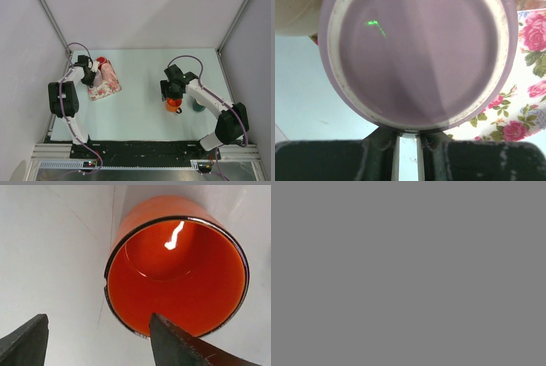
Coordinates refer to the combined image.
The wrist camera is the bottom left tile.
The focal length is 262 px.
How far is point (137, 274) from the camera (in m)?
0.241
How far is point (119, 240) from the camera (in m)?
0.158
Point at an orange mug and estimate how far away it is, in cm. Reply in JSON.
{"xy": [177, 270], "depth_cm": 24.0}
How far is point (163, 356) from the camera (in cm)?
12.0
